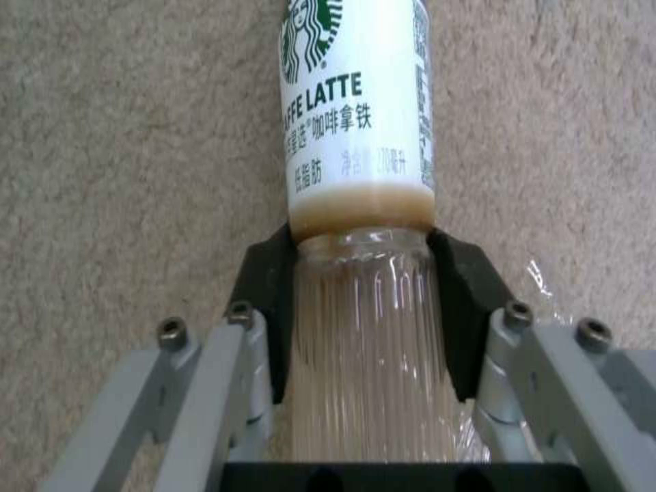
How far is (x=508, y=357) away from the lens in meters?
0.09

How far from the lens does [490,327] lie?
9.2cm

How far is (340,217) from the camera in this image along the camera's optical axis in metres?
0.11

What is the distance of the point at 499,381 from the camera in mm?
91

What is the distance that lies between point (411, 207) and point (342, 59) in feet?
0.14

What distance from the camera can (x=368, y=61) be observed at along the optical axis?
10.7cm

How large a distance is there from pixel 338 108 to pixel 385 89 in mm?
16

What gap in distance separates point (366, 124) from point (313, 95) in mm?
19

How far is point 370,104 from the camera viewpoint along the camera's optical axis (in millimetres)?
109

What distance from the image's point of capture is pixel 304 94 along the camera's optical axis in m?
0.11

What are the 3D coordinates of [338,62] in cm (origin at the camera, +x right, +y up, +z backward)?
(0.3, 4.3, -10.8)

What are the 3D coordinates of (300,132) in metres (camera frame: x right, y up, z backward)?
(-0.010, 0.029, -0.118)

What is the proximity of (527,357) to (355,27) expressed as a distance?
85 mm

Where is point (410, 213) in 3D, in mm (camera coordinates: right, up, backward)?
(26, 7, -109)

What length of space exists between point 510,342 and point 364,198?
0.05 m

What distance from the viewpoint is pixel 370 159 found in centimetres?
11.0

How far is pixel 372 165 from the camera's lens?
11.0 cm

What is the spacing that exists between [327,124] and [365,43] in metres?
0.02
